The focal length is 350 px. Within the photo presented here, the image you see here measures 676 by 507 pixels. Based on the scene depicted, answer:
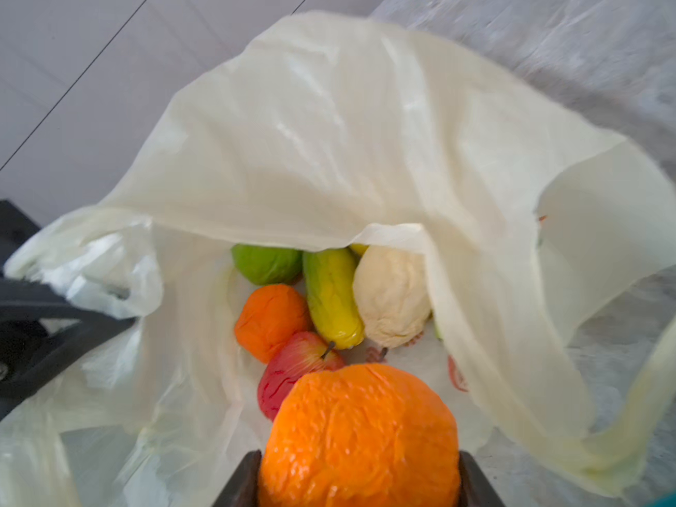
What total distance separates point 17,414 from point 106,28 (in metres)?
0.454

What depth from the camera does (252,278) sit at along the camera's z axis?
0.349 m

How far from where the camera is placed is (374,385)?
0.272 ft

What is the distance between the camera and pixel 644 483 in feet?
0.611

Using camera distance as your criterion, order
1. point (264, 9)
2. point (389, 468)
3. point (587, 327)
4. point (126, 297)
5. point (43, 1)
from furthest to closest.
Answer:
point (264, 9) → point (43, 1) → point (587, 327) → point (126, 297) → point (389, 468)

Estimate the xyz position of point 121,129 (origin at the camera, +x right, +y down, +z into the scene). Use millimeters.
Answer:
(-299, -160, 521)

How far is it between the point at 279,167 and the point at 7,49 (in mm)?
463

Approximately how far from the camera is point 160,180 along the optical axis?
0.492ft

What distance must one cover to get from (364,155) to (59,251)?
122mm

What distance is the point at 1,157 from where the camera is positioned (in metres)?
0.488

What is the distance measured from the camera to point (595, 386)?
215 millimetres

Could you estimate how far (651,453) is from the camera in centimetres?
18.9

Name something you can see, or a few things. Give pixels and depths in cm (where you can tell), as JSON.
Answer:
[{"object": "red apple", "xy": [286, 375]}, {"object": "orange fruit", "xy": [360, 423], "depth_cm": 7.6}, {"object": "beige fruit", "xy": [392, 295], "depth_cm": 25.3}, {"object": "banana", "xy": [332, 295], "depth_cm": 29.1}, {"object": "green fruit", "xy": [265, 262], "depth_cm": 34.0}]

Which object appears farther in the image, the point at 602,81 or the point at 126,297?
the point at 602,81

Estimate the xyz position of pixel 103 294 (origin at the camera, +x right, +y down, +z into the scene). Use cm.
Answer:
(-8.3, 1.4, 13.2)

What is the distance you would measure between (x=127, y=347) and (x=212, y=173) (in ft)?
0.264

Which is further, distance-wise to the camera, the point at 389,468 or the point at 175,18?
the point at 175,18

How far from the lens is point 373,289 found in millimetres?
258
